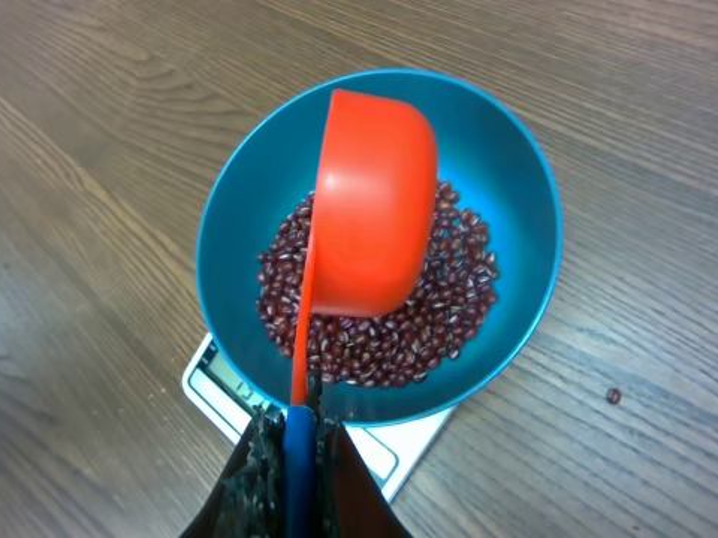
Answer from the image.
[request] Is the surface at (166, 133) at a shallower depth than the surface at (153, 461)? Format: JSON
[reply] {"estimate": false}
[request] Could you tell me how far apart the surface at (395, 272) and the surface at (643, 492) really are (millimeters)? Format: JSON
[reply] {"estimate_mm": 213}
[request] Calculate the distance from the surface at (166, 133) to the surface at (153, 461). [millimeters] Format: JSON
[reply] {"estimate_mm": 262}
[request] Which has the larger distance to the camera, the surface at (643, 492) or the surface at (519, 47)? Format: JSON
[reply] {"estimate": "surface at (519, 47)"}
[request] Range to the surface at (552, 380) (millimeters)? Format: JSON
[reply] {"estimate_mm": 277}
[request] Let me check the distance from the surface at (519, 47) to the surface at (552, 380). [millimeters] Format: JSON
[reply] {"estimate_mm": 219}
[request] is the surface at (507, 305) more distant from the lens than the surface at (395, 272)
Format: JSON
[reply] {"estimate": true}
